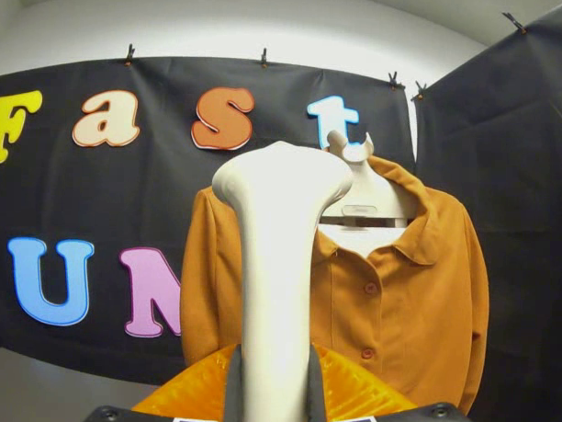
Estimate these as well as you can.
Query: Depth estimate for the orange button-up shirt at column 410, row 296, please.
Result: Around 34.8 centimeters
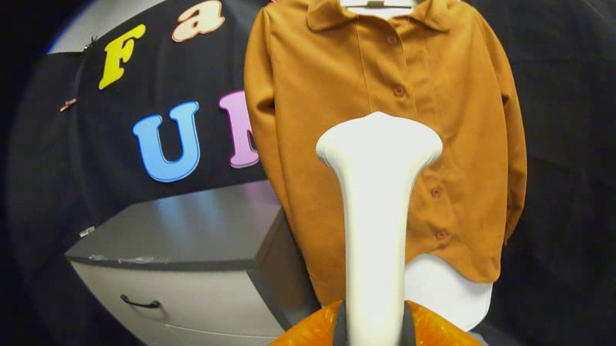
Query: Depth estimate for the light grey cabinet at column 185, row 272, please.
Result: Around 26.5 centimeters
